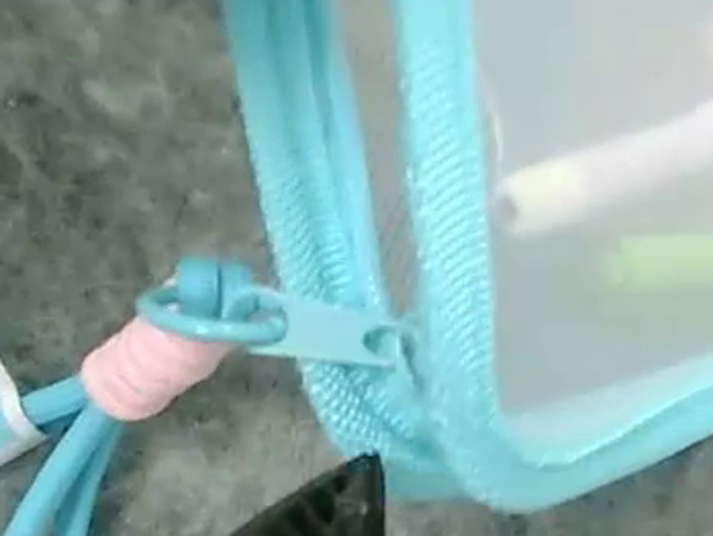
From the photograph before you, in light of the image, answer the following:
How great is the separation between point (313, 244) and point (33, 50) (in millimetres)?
82

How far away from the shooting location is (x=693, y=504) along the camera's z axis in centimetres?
21.0

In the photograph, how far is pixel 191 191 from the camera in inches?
7.71

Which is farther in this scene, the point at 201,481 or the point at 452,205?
the point at 201,481

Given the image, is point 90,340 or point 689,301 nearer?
point 90,340

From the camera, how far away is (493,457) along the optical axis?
134 millimetres

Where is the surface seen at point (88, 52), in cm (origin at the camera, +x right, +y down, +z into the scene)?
(-5.3, -4.3, 19.7)

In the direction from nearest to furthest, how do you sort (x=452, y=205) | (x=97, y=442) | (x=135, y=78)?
(x=452, y=205) < (x=97, y=442) < (x=135, y=78)

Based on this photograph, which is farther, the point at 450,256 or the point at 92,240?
the point at 92,240

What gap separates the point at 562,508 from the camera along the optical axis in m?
0.202

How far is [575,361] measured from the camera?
19.6 centimetres

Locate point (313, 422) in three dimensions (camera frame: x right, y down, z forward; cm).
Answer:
(-0.9, 3.2, 19.2)

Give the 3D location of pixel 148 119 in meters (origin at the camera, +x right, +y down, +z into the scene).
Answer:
(-0.042, -0.030, 0.197)

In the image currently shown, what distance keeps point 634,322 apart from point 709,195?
0.041 metres

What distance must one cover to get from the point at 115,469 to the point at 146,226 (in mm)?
48

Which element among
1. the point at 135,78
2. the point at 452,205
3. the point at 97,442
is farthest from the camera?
the point at 135,78

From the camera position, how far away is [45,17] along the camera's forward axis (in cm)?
19.6

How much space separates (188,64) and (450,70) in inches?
3.92

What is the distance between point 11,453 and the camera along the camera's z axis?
168 mm

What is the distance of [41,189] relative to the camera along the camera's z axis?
0.618 ft

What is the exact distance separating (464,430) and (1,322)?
9.6cm

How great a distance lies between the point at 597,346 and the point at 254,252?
0.252 feet

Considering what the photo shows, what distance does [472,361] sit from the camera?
13.0 centimetres
